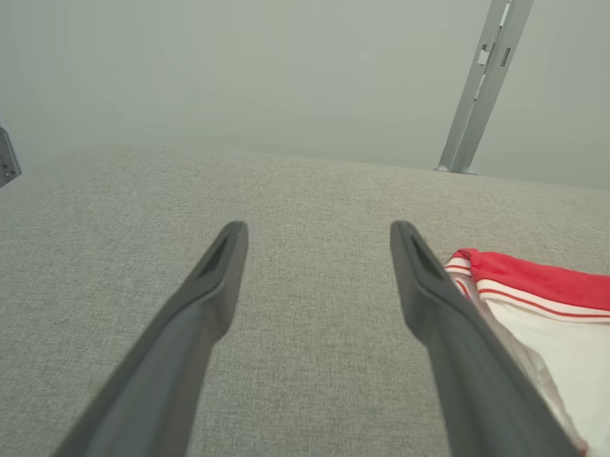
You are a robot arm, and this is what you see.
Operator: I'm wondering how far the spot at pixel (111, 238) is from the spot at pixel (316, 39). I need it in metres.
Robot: 0.547
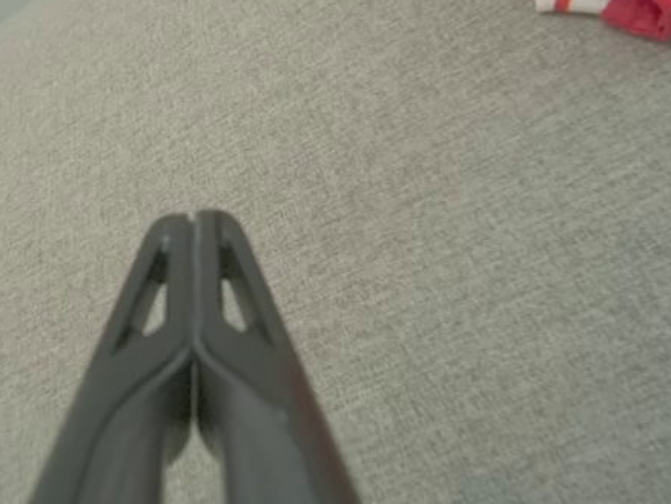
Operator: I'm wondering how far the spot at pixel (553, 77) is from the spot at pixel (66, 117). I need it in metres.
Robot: 0.185
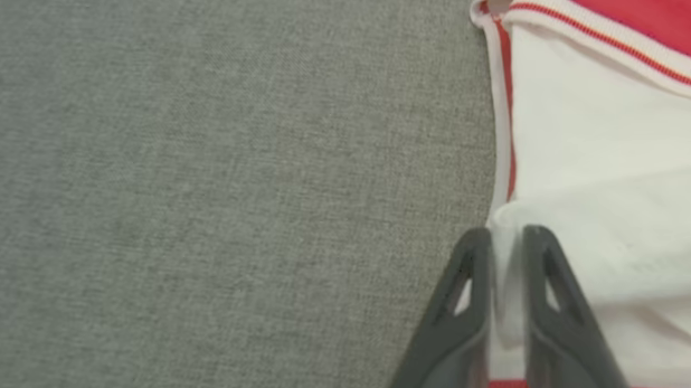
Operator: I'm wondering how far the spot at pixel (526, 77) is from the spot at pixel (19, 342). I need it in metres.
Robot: 0.149
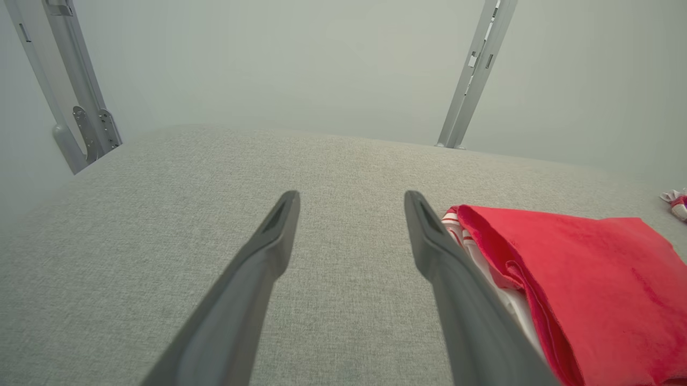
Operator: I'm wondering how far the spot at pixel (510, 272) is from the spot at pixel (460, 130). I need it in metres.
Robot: 0.679
